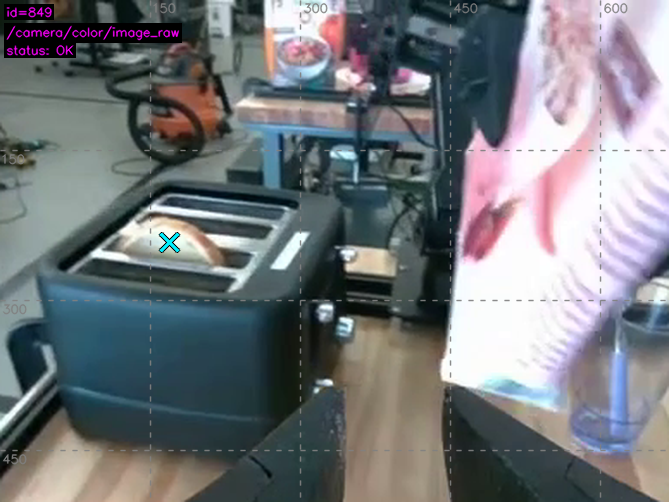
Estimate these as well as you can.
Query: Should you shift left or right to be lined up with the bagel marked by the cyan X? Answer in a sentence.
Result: Aligning the TCP with the bagel marked by the cyan X requires a shift to the left.
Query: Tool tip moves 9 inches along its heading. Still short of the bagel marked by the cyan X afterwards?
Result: yes
